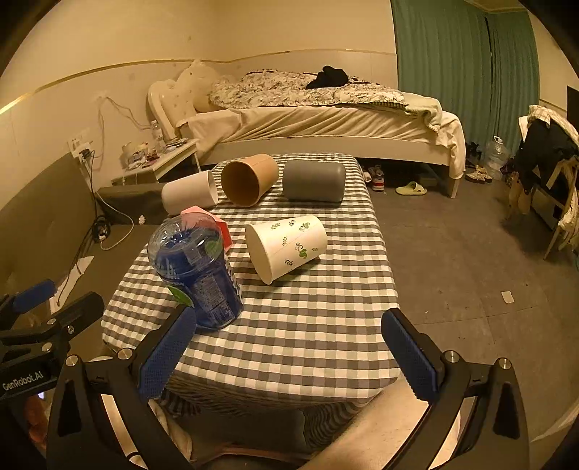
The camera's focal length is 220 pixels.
Tell me the distance from the camera to the white leaf-print cup.
0.233 meters

What is the depth value of the spot at pixel (342,65)?
1.968 meters

